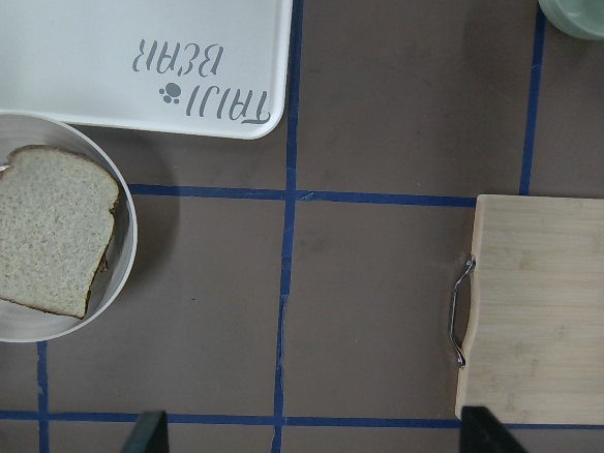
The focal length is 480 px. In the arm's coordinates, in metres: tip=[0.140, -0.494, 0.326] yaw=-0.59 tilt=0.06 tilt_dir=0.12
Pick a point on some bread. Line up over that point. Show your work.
Bread: at (39, 233)
Going straight down, the gripper lands at: (274, 279)
Offset right in the picture ≈ -0.204 m
Offset up in the picture ≈ 0.055 m
Picture right, in the arm's axes = (cos(yaw), sin(yaw)) = (cos(-0.59), sin(-0.59)) = (0.831, -0.556)
Picture up, in the arm's axes = (-sin(yaw), cos(yaw)) = (0.556, 0.831)
Move = offset right × picture right + offset up × picture up = -0.204 × (0.831, -0.556) + 0.055 × (0.556, 0.831) = (-0.139, 0.159) m
Target = tip + move = (0.140, -0.494) + (-0.139, 0.159) = (0.001, -0.335) m
Distance to move = √((-0.139)² + 0.159²) = 0.211 m
Lined up to begin with (within 0.02 m)? 0.211 ≥ 0.02, so no
